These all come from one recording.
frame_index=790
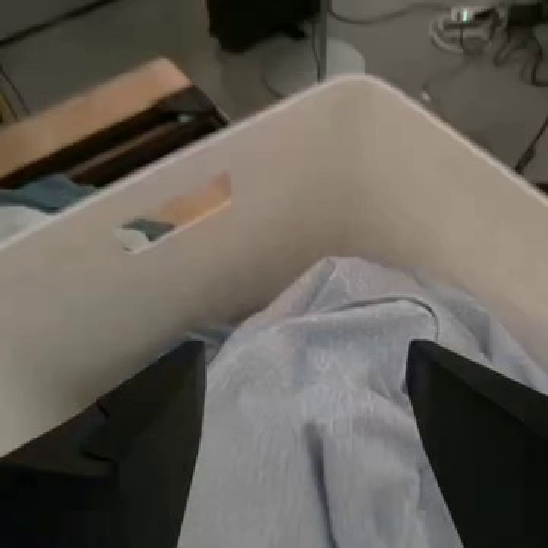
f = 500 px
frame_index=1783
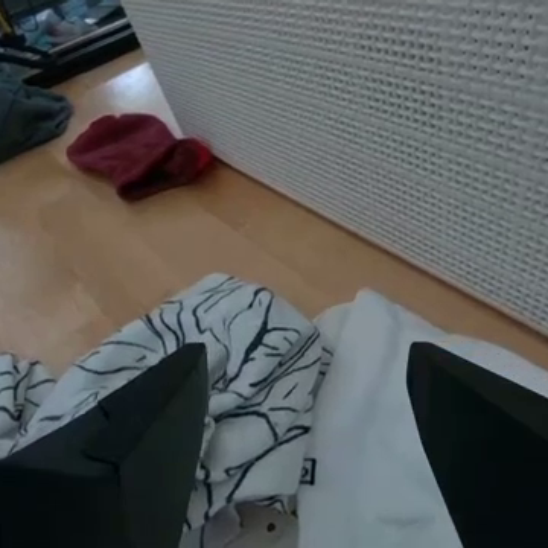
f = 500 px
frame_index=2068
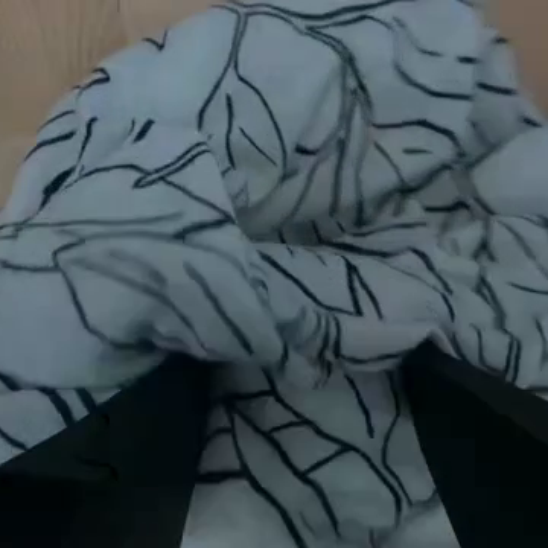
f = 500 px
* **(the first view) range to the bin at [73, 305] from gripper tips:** 23.8 cm
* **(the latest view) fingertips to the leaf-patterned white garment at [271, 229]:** 0.8 cm left, 2.7 cm up, 0.9 cm forward
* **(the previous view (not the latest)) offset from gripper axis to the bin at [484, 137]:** 6.0 cm right, 4.2 cm up
